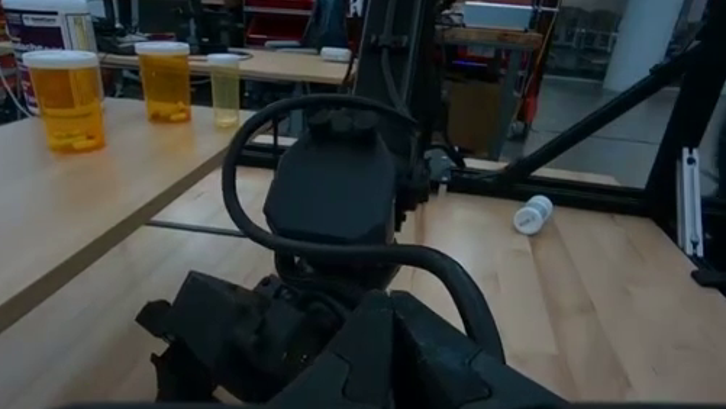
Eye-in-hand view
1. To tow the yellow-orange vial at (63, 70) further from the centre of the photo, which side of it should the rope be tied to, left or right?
left
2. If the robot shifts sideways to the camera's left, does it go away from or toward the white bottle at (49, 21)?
toward
